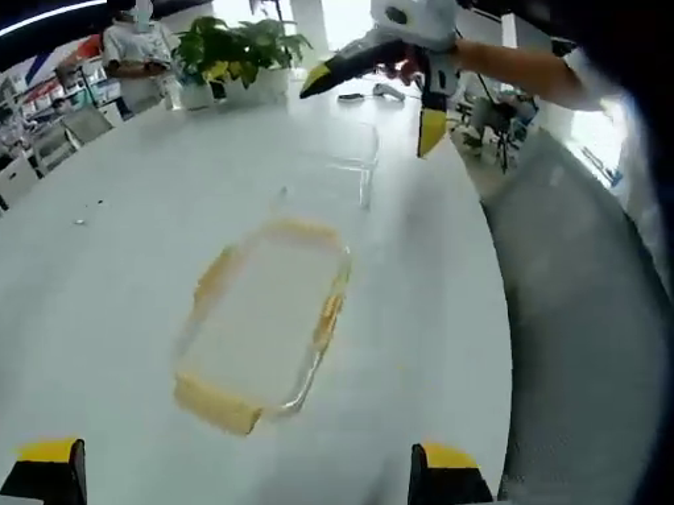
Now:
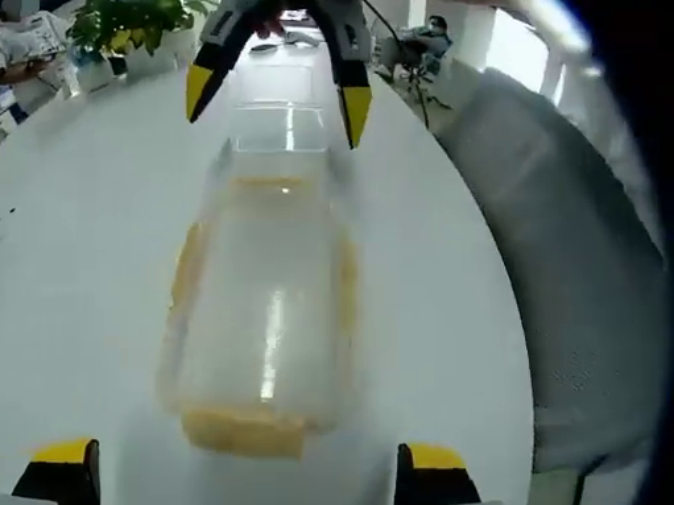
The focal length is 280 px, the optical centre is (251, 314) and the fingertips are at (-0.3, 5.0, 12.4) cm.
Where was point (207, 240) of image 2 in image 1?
[238, 265]
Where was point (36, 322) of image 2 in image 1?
[98, 291]
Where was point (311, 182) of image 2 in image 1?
[341, 233]
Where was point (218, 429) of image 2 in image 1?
[198, 397]
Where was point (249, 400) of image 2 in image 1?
[227, 383]
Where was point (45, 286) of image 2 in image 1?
[113, 267]
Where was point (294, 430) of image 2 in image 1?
[250, 411]
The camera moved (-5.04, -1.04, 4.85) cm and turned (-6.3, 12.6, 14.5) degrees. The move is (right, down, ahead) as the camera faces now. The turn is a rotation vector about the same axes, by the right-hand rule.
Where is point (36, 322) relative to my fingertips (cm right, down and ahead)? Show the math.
In image 1: (98, 291)
Lens distortion: too large to triangulate
Depth by eye ≈ 18.8 cm
Right of the camera ≈ -18.6 cm
Down from the camera ≈ 0.7 cm
From the fingertips = (right, down, depth) - fingertips = (-18.6, 0.7, 18.8) - (-0.3, 5.0, 12.4) = (-18.3, -4.3, 6.4) cm
Is that point where the fingertips would close? no
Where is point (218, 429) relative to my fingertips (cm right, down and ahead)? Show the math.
In image 1: (198, 397)
Lens distortion: small
Without the rotation = (198, 397) rotated by (6.3, -12.6, -14.5) degrees = (154, 387)
Parallax in x = 154 - 218 = -64 px
Pixels from centre = 154 - 251 = -97 px
Depth = (focal length · move right - pixels from centre · move ahead) / parallax = (280 · (-5.04) - (-97) · 4.85) / (-64) = (-1411.2 - (-470.45)) / (-64) = -940.75 / (-64) = 14.7 cm
Right of the camera ≈ -1.9 cm
Down from the camera ≈ 6.4 cm
From the fingertips = (right, down, depth) - fingertips = (-1.9, 6.4, 14.7) - (-0.3, 5.0, 12.4) = (-1.6, 1.4, 2.3) cm
Is that point where the fingertips would close? no
